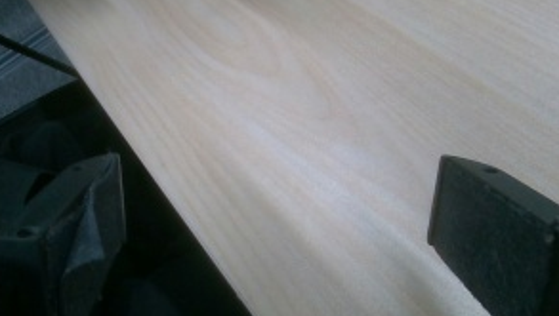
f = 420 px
Judging by eye, the spot at pixel (x=363, y=155) is 145 mm from the camera.
Between the spot at pixel (x=193, y=212) and the spot at pixel (x=23, y=98), the nearer to the camera turns out to be the spot at pixel (x=193, y=212).
The depth of the spot at pixel (x=4, y=21) is 1211 mm.
Along the camera's viewing axis, the spot at pixel (x=329, y=235) is 133 mm out.
The estimated depth of the spot at pixel (x=8, y=2) from the camera is 1255 mm.
The range from the camera to the spot at pixel (x=88, y=122) is 329 mm.
The real-world distance between the spot at pixel (x=363, y=155) and the spot at pixel (x=88, y=122) is approximately 264 mm.
As the crow flies, the spot at pixel (x=193, y=212) to the spot at pixel (x=23, y=98) is 1203 mm.
